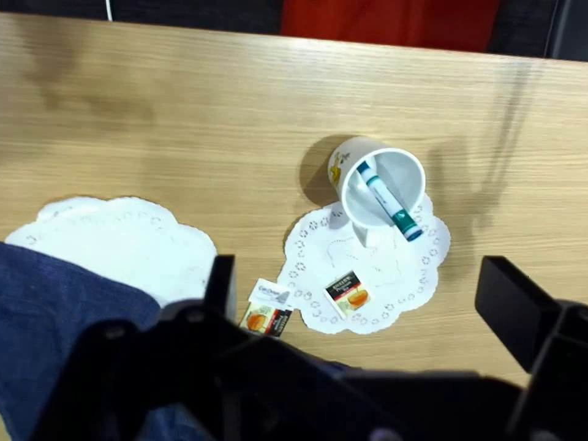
Input: The spot at <170, 150> to the tea packet near <348, 294>, how far?
Output: Approximately 317 mm.
Input: Measure how far the spot at <3, 351> and the spot at <46, 334> are from each other.
Output: roughly 58 mm
